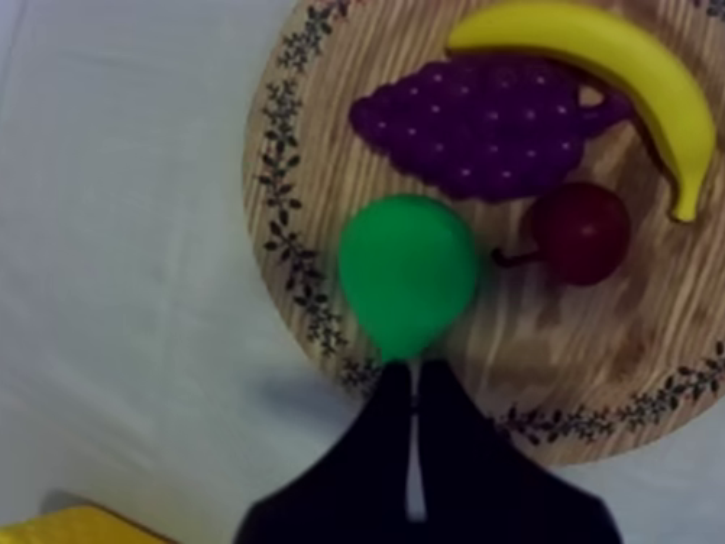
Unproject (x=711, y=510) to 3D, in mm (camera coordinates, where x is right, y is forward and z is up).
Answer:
(223, 286, -155)

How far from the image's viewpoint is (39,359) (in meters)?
0.401

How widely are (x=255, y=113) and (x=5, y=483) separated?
0.460 m

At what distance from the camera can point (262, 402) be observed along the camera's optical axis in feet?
1.147

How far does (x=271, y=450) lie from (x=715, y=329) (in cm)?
28.5

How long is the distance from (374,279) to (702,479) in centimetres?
24.3

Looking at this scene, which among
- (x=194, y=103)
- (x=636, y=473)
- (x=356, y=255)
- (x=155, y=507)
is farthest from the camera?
(x=155, y=507)

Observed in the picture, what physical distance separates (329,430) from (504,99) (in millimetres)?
221

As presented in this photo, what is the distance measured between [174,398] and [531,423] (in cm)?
23.7

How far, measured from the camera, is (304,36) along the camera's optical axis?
29.3 centimetres

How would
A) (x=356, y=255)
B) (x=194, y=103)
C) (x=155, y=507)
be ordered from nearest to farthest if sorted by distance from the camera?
(x=356, y=255) < (x=194, y=103) < (x=155, y=507)

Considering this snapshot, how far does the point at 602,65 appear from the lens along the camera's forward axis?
0.778 ft

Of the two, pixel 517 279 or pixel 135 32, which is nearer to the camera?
pixel 517 279

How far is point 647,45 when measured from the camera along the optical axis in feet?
0.749

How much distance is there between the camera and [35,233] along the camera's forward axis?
1.247ft

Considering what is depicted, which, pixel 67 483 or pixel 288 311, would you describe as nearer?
pixel 288 311

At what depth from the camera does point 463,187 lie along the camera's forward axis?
0.256 meters

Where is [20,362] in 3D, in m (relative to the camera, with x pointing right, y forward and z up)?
(-0.294, 0.410, -0.076)

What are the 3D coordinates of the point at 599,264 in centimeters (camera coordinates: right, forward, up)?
(11.1, 24.7, 0.4)

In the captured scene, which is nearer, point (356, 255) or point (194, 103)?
point (356, 255)

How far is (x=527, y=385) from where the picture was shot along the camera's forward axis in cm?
30.1

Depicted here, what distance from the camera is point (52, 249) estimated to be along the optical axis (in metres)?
0.377

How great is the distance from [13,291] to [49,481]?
17.8 centimetres
